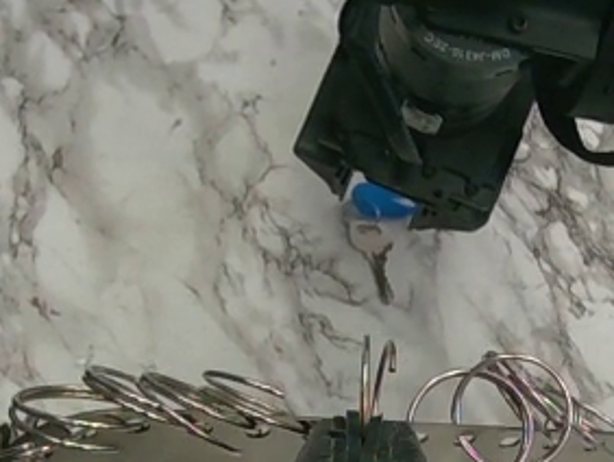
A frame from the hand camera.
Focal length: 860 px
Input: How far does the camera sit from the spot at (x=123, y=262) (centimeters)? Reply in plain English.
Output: That's 42.2 centimetres.
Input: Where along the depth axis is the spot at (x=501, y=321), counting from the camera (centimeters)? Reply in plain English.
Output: Its depth is about 45.3 centimetres.
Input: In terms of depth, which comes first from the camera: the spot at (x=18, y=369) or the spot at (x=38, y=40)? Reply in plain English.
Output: Pretty sure it's the spot at (x=18, y=369).
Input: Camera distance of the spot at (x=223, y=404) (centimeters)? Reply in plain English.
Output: I'd estimate 15.4 centimetres.
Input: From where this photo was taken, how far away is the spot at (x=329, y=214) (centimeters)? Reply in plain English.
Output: Maybe 47.1 centimetres.
